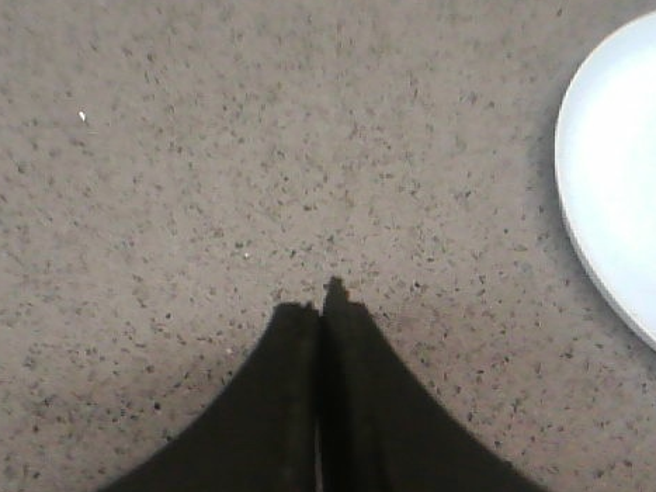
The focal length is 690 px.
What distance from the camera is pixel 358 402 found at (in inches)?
3.42

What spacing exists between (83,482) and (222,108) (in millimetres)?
154

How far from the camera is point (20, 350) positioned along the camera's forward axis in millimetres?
250

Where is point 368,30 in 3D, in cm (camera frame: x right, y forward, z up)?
(1.9, 31.9, 10.2)

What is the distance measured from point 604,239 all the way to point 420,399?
21.2cm

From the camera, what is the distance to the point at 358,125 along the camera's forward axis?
0.296m

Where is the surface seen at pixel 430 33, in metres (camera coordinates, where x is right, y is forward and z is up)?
(0.049, 0.320, 0.101)

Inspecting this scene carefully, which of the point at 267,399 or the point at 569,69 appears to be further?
the point at 569,69

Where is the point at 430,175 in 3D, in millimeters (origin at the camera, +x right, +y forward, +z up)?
(43, 288, 30)

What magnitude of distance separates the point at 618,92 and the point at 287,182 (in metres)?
0.152

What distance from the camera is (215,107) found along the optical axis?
0.296 m

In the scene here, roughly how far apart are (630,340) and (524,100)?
11.2 centimetres

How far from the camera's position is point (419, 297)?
0.266m

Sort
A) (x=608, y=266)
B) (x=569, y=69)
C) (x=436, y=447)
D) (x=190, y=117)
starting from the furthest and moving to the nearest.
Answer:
(x=569, y=69) > (x=190, y=117) > (x=608, y=266) > (x=436, y=447)

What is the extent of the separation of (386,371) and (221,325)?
16.9 centimetres

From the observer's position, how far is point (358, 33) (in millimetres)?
318

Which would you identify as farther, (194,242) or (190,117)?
(190,117)

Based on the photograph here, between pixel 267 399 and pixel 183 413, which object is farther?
pixel 183 413

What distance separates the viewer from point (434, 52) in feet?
1.036

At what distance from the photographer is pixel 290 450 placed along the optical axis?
7.6 centimetres

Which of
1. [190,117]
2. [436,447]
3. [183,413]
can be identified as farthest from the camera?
[190,117]

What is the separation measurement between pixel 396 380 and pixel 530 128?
23.4cm

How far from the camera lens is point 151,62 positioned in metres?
0.305
